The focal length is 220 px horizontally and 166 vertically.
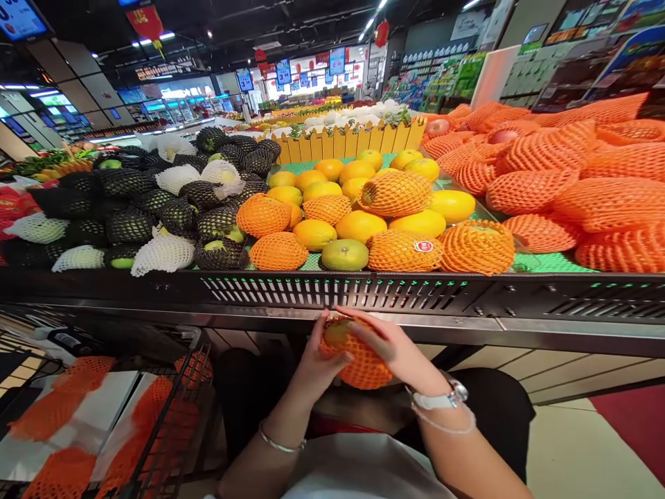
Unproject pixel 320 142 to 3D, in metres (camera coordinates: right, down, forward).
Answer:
(-0.043, -0.462, 0.733)

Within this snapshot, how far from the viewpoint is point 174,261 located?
12.85 inches

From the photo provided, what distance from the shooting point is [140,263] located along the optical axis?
1.018 ft

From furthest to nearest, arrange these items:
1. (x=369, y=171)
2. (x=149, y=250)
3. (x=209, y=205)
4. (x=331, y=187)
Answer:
(x=369, y=171)
(x=331, y=187)
(x=209, y=205)
(x=149, y=250)

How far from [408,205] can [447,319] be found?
28.5 cm

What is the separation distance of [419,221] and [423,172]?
21.1cm

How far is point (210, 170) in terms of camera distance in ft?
1.46

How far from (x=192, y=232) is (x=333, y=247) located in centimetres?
28.9

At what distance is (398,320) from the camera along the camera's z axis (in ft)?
1.56

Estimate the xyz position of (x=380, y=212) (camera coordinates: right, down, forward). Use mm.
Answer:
(72, -79, 378)

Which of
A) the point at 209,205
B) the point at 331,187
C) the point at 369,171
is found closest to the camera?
the point at 209,205

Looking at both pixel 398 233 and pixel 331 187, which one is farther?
pixel 331 187

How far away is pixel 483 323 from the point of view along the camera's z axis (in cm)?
45.0

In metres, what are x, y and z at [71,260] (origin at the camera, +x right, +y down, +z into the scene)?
(-0.506, 0.027, 0.325)

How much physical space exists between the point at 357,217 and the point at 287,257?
0.15 meters

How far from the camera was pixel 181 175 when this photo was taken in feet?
1.42

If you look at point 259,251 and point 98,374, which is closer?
point 259,251

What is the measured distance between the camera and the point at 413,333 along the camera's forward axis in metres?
0.47

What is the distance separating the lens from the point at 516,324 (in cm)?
45.4

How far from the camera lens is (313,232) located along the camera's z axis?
381mm

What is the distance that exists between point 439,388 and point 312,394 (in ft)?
0.45

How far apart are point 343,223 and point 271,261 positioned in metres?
0.16

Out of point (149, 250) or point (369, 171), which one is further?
point (369, 171)
